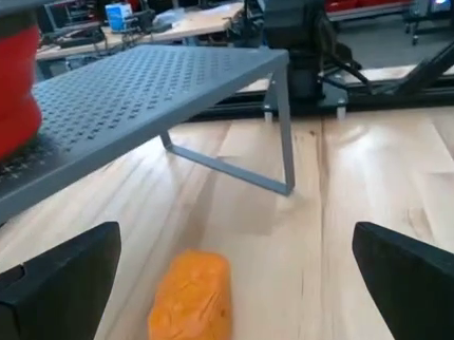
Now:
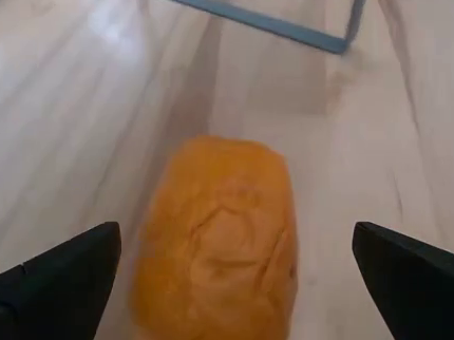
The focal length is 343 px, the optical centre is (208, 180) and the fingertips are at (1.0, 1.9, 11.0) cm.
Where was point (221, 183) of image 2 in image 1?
[192, 272]
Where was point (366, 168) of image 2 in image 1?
[287, 268]
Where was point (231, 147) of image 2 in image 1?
[201, 255]
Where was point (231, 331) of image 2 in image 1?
[190, 337]
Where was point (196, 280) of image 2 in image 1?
[174, 315]
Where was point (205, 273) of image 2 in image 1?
[178, 312]
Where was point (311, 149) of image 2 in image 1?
[258, 255]
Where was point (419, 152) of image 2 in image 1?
[320, 259]
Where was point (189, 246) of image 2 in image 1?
[173, 300]
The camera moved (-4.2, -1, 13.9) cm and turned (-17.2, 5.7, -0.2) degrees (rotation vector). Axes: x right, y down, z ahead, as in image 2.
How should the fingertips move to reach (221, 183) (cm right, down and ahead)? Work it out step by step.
Match in image 1: (192, 272)
Lens distortion: small
Without the rotation = (192, 272) rotated by (17.2, -5.7, 0.2) degrees = (158, 167)
Disparity in x = 158 − 221 = -63 px
Pixels from centre = 158 − 208 = -50 px
Depth = (focal length × move right − pixels from centre × move ahead) ÷ disparity = (343 × (-4.2) − (-50) × 13.9) ÷ (-63) = (-1440.6 − (-695)) ÷ (-63) = -745.6 ÷ (-63) = 11.8 cm
Right of the camera = (x − centre x) × depth ÷ focal length = (221 − 208) × 11.8 ÷ 343 = 0.4 cm
Down from the camera = (y − centre y) × depth ÷ focal length = (183 − 180) × 11.8 ÷ 343 = 0.1 cm
Offset = (right, down, depth) − fingertips = (0.4, 0.1, 11.8) − (1.0, 1.9, 11.0) = (-0.6, -1.8, 0.8) cm
Between the fingers? maybe
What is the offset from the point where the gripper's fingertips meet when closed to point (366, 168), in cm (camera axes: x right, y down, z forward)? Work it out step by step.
Match in image 1: (287, 268)
Lens distortion: small
Without the rotation = (287, 268) rotated by (17.2, -5.7, 0.2) degrees = (250, 163)
Disparity in x = 250 − 366 = -116 px
Pixels from centre = 250 − 208 = 42 px
Depth = (focal length × move right − pixels from centre × move ahead) ÷ disparity = (343 × (-4.2) − 42 × 13.9) ÷ (-116) = (-1440.6 − 583.8) ÷ (-116) = -2024.4 ÷ (-116) = 17.5 cm
Right of the camera = (x − centre x) × depth ÷ focal length = (366 − 208) × 17.5 ÷ 343 = 8.1 cm
Down from the camera = (y − centre y) × depth ÷ focal length = (168 − 180) × 17.5 ÷ 343 = -0.6 cm
Offset = (right, down, depth) − fingertips = (8.1, -0.6, 17.5) − (1.0, 1.9, 11.0) = (7.1, -2.5, 6.5) cm
Between the fingers? no
